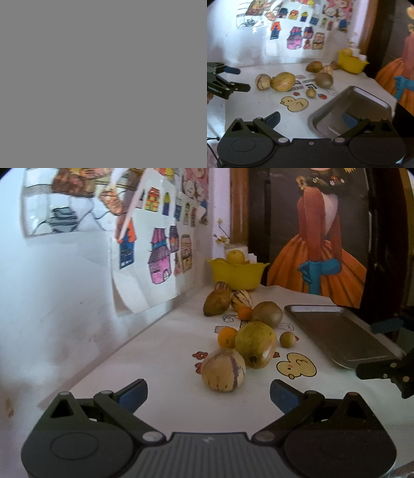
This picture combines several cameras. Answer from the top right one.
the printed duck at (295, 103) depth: 24.4 cm
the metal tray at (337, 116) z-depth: 23.7 cm
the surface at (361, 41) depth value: 55.9 cm
